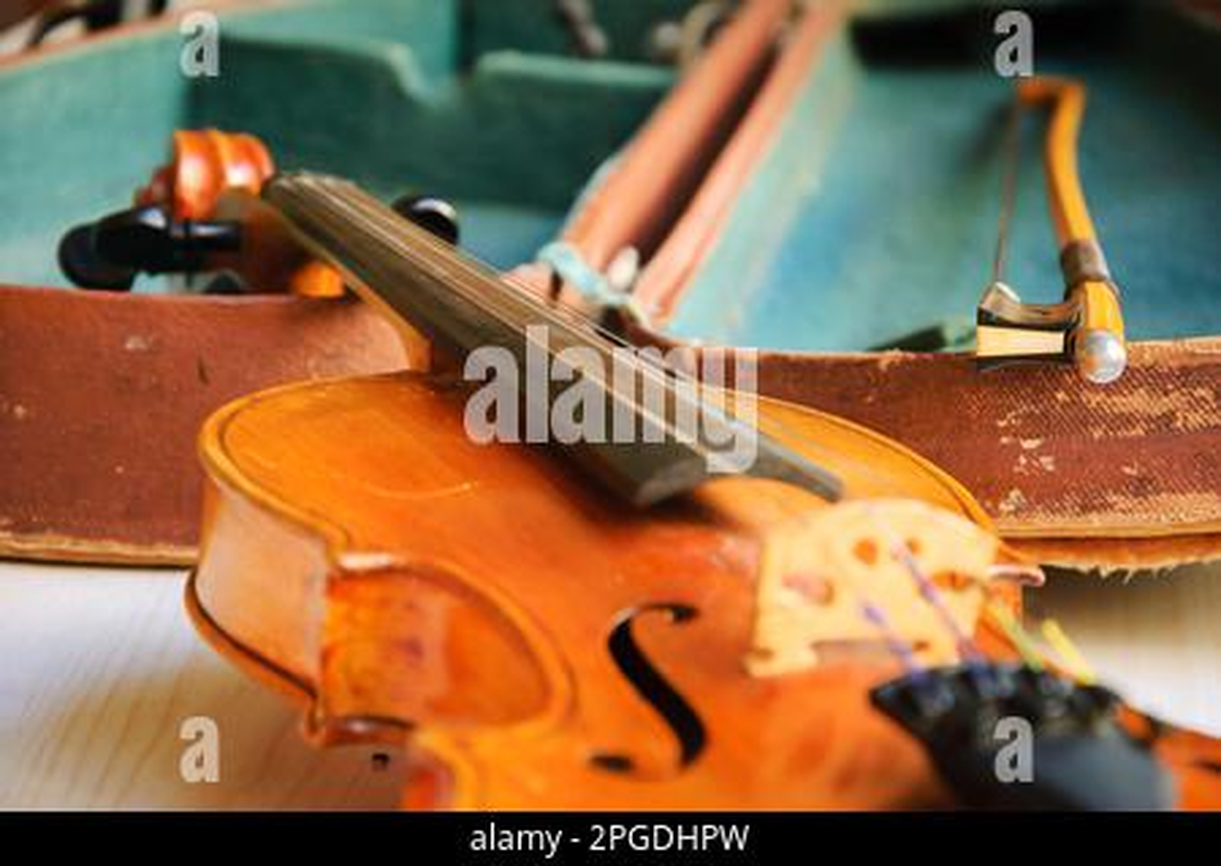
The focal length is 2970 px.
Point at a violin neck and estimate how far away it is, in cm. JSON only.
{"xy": [530, 337], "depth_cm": 64.3}
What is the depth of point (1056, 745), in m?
0.516
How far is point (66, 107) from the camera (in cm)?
96.2
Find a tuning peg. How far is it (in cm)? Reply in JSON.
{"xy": [142, 248], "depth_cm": 75.9}
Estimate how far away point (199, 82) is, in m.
1.057
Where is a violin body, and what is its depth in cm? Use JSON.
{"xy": [533, 612], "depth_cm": 56.3}
